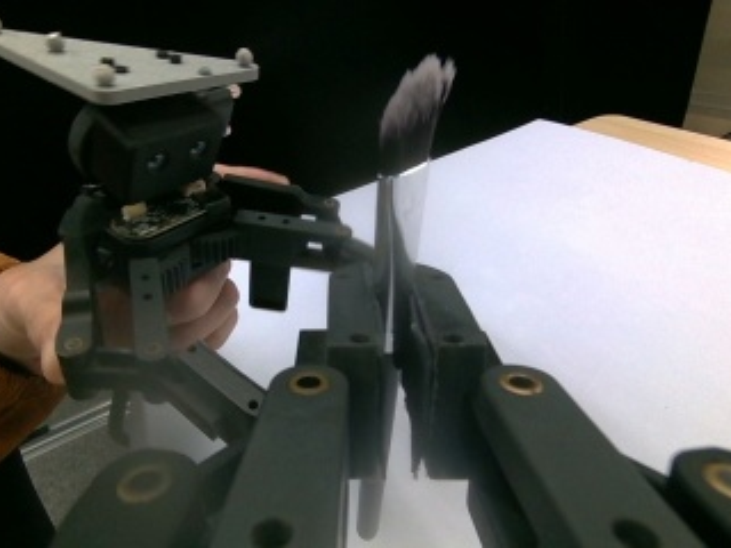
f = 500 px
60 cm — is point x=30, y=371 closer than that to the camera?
yes
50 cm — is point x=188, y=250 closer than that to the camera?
yes
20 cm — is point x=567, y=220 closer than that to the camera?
no
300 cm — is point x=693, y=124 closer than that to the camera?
yes
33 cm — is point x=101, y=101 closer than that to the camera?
yes
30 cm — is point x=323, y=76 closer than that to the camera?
no
